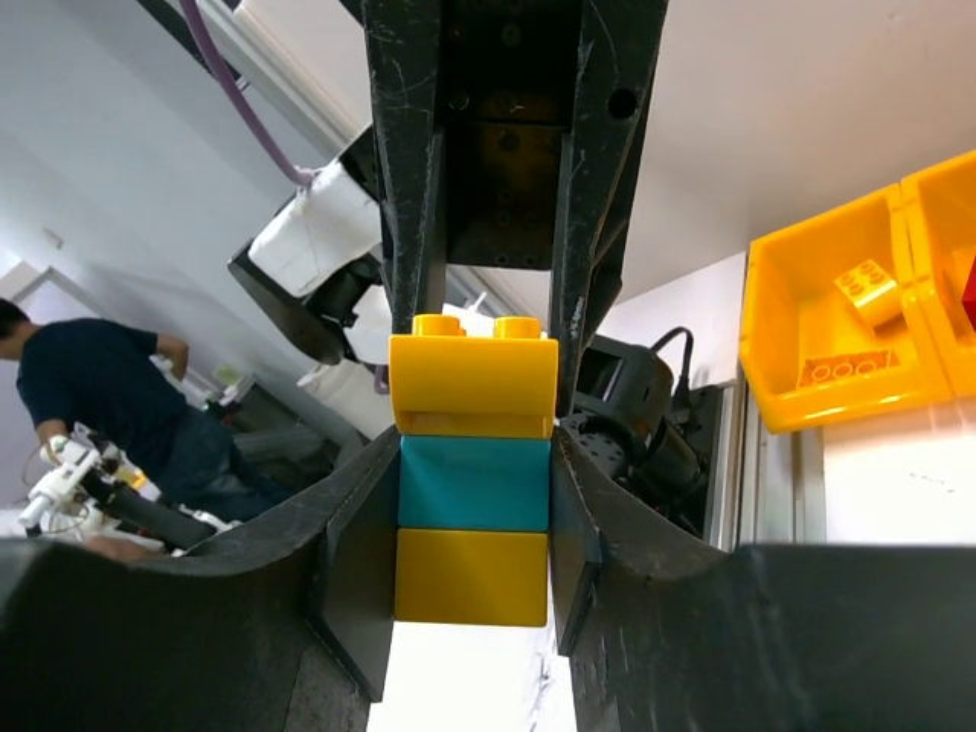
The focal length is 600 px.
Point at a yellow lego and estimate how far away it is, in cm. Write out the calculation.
Position in the image: (459, 385)
Edge pixels: (390, 375), (555, 378)
Apparent size = sqrt((555 - 390)^2 + (378 - 375)^2) = 165 px
Real size: about 3.3 cm
Distance from the camera = focal length * real size / apparent size = 600 * 3.3 / 165 = 12.0 cm
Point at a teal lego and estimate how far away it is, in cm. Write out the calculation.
Position in the image: (479, 484)
Edge pixels: (473, 530), (476, 438)
Apparent size = sqrt((476 - 473)^2 + (530 - 438)^2) = 92 px
Real size: about 1.8 cm
Distance from the camera = focal length * real size / apparent size = 600 * 1.8 / 92 = 11.7 cm
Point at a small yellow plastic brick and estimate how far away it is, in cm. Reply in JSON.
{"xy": [865, 285], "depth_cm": 46.1}
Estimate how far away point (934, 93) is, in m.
0.500
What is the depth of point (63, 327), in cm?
191.3
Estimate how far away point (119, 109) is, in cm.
218.7
